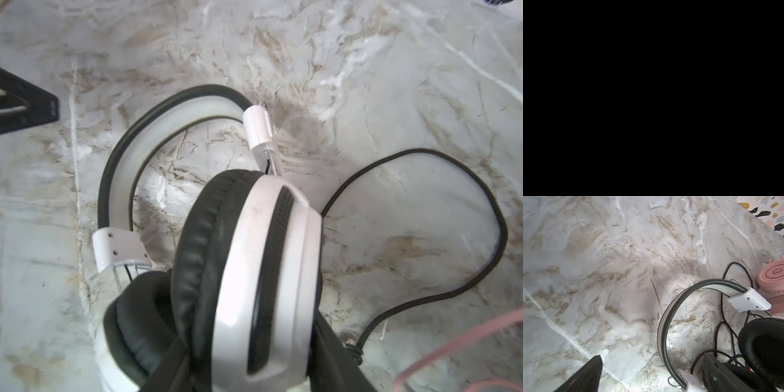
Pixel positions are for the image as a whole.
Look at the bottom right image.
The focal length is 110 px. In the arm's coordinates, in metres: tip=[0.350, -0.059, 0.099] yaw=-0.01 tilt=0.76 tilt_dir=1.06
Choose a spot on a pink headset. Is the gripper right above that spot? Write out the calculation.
Pink headset: pixel (783, 277)
Where the gripper would land: (628, 343)
Gap right in the picture ~ 0.407 m
Gap up in the picture ~ 0.142 m
Picture right, in the arm's axes = (cos(yaw), sin(yaw)) = (cos(-0.01), sin(-0.01)) = (1.000, -0.010)
Picture up, in the arm's axes = (-sin(yaw), cos(yaw)) = (0.010, 1.000)
Move = gap right * picture right + gap up * picture up = 0.407 * (1.000, -0.010) + 0.142 * (0.010, 1.000) = (0.408, 0.138) m
Target = tip + move = (0.350, -0.059) + (0.408, 0.138) = (0.758, 0.079) m
Distance to move = sqrt(0.408**2 + 0.138**2) = 0.431 m
Lined up (within 0.02 m)? 0.431 >= 0.02, so no
